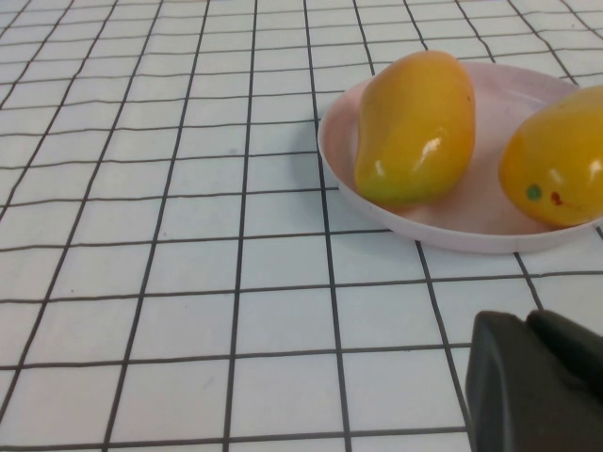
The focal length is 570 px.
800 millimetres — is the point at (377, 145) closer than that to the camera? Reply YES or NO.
YES

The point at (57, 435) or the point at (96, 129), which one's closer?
the point at (57, 435)

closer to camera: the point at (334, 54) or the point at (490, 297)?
the point at (490, 297)

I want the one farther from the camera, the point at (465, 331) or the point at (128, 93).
the point at (128, 93)

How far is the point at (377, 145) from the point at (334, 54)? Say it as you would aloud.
two hundred two millimetres

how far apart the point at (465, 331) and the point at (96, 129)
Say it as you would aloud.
two hundred ninety millimetres

